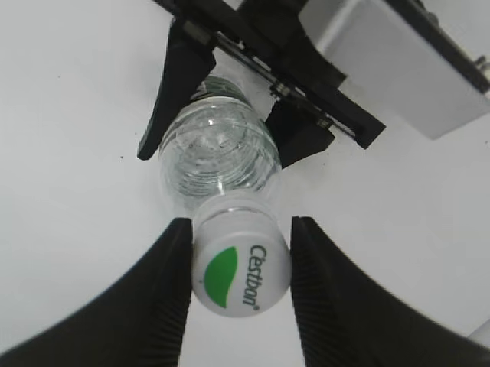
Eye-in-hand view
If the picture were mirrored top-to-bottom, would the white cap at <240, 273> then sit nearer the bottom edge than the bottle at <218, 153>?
no
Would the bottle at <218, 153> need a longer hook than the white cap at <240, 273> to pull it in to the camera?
yes
